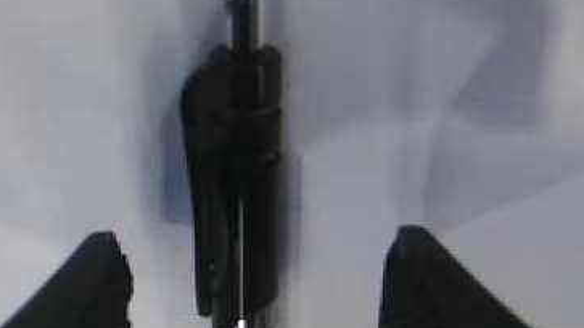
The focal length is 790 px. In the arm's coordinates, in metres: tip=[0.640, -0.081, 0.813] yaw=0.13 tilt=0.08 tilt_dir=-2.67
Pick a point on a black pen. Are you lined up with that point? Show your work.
Black pen: at (232, 94)
Going straight down, the gripper lands at: (250, 228)
Offset right in the picture ≈ -0.003 m
Offset up in the picture ≈ 0.023 m
Picture right, in the arm's axes = (cos(yaw), sin(yaw)) = (cos(0.13), sin(0.13)) = (0.992, 0.130)
Picture up, in the arm's axes = (-sin(yaw), cos(yaw)) = (-0.130, 0.992)
Move = offset right × picture right + offset up × picture up = -0.003 × (0.992, 0.130) + 0.023 × (-0.130, 0.992) = (-0.006, 0.022) m
New position = tip + move = (0.640, -0.081) + (-0.006, 0.022) = (0.634, -0.059) m
Length of the move = √((-0.006)² + 0.022²) = 0.023 m
Lined up (within 0.02 m)? 0.023 ≥ 0.02, so no
